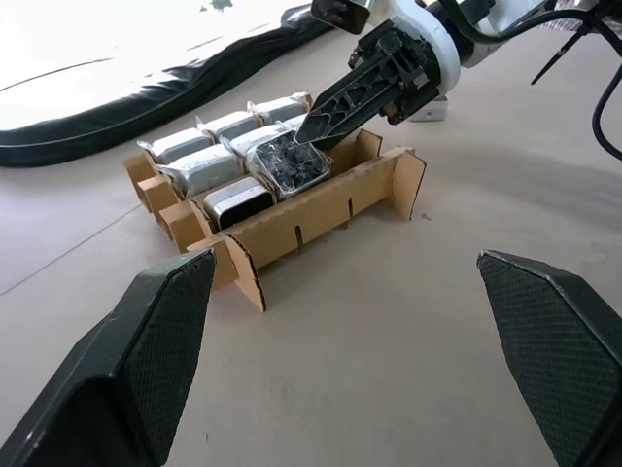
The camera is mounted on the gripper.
Along the viewing direction, how far away is the spot at pixel column 56, row 250? I need it in inches. Answer in a sentence.

In camera coordinates, the spot at pixel column 56, row 250 has a depth of 10.5 inches.

Of the spot at pixel column 293, row 100 and the spot at pixel column 311, row 246, which sits deeper in the scene? Answer in a sentence.

Looking at the spot at pixel column 293, row 100 and the spot at pixel column 311, row 246, the one further back is the spot at pixel column 293, row 100.

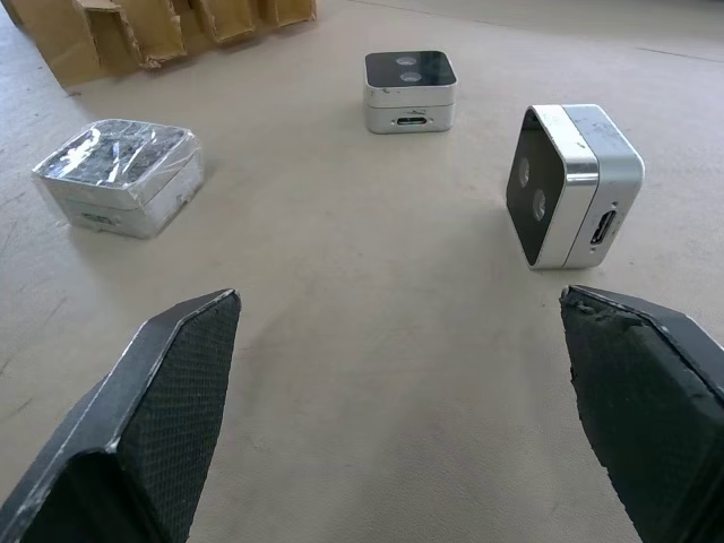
Along the viewing direction, how far away is the spot at pixel column 499, row 465? I need it in inches. Answer in a sentence.

In camera coordinates, the spot at pixel column 499, row 465 has a depth of 3.9 inches.

Of the spot at pixel column 355, row 136 and the spot at pixel column 508, row 277, which sits deeper in the scene? Answer in a sentence.

Looking at the spot at pixel column 355, row 136 and the spot at pixel column 508, row 277, the one further back is the spot at pixel column 355, row 136.

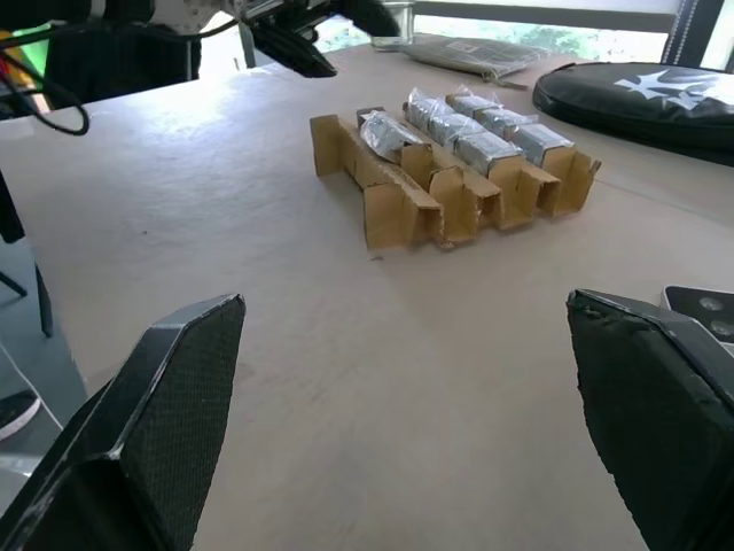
Along the viewing direction, how far away is the spot at pixel column 395, row 426? I need it in inches. Answer in a sentence.

In camera coordinates, the spot at pixel column 395, row 426 has a depth of 7.4 inches.

Of the spot at pixel column 189, row 379 and the spot at pixel column 661, row 181, which sits deeper in the scene? Answer in a sentence.

Looking at the spot at pixel column 189, row 379 and the spot at pixel column 661, row 181, the one further back is the spot at pixel column 661, row 181.

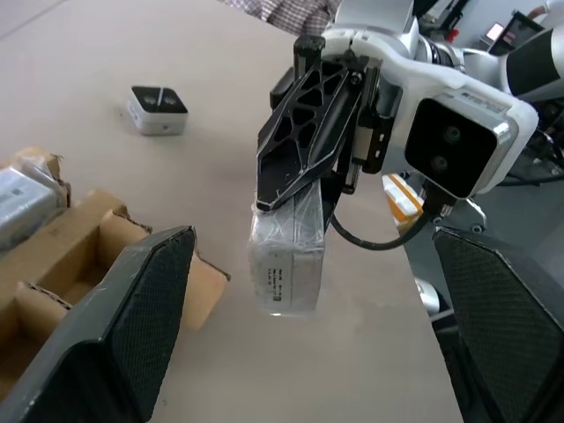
Along the viewing direction, how far away is the spot at pixel column 529, row 315? I need it in inches. Answer in a sentence.

In camera coordinates, the spot at pixel column 529, row 315 has a depth of 2.6 inches.

Of the spot at pixel column 334, row 320 and the spot at pixel column 196, row 137, which sits deeper in the scene? Answer in a sentence.

Looking at the spot at pixel column 334, row 320 and the spot at pixel column 196, row 137, the one further back is the spot at pixel column 196, row 137.

